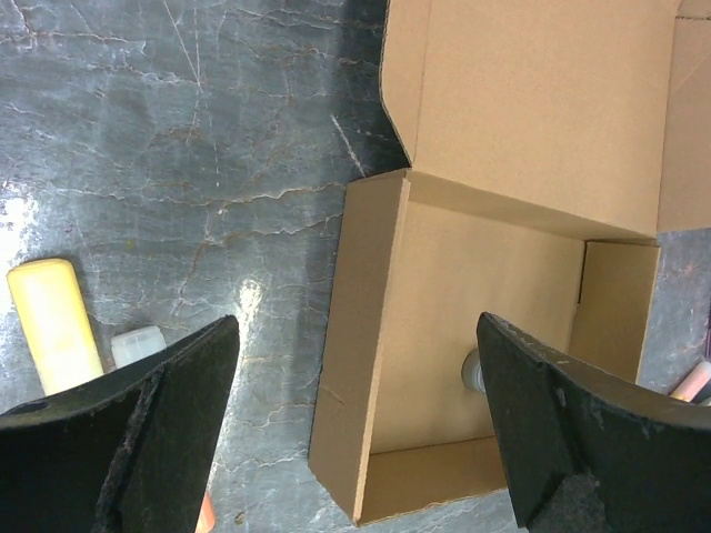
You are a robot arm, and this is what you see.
I need to move sideways to line up with the box @ column 529, row 208, and the move is 11.1 cm right.
In the pointing direction, the distance still to close between the jaws and the box @ column 529, row 208 is 13.0 cm.
Measured left/right from the fingertips, the yellow highlighter @ column 42, row 285 sits 13.3 cm left.
Along the tool axis, the yellow highlighter @ column 42, row 285 sits beyond the tool tip by 3.0 cm.
